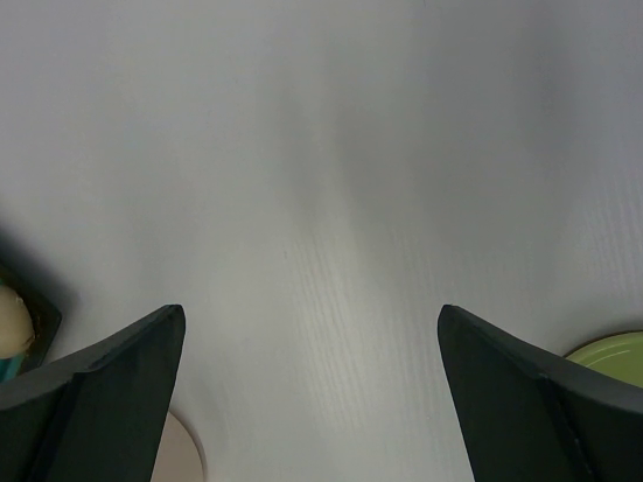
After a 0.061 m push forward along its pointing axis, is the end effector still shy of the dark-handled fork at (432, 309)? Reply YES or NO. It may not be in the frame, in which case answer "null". null
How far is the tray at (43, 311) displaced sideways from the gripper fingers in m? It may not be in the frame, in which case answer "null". left: 0.203 m
